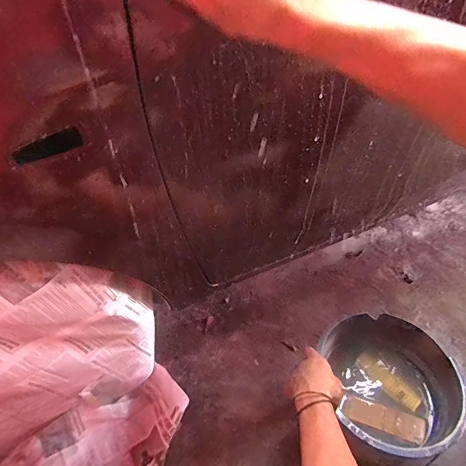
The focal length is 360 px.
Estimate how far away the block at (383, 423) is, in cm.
67.0
